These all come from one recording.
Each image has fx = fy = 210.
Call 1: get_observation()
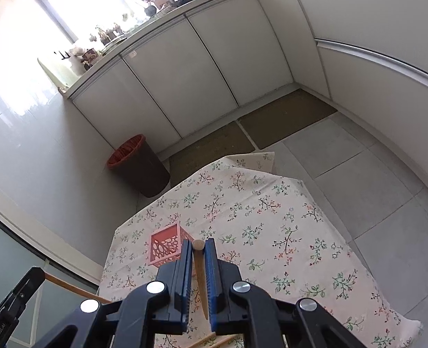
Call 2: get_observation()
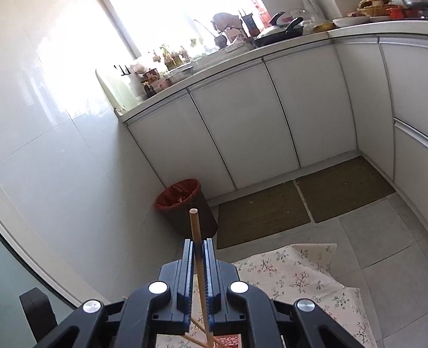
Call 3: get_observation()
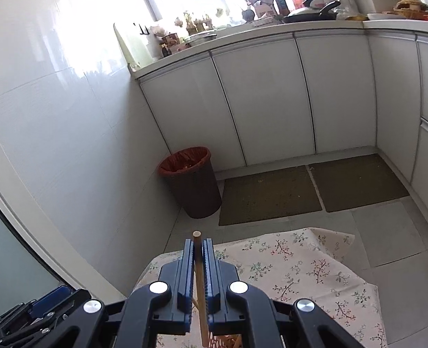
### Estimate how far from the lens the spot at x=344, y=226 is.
749 mm

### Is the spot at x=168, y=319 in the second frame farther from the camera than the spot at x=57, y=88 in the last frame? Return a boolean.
false

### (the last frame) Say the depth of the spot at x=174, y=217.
1121 mm

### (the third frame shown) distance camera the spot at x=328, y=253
415 mm

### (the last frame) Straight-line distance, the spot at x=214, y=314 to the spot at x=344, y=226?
888 mm

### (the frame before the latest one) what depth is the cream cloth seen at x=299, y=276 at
461 mm

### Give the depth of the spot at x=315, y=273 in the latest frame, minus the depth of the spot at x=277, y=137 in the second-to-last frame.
-708 mm

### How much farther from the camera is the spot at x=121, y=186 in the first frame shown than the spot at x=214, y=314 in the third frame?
1080 mm

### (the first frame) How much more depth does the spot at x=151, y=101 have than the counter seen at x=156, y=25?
251 mm

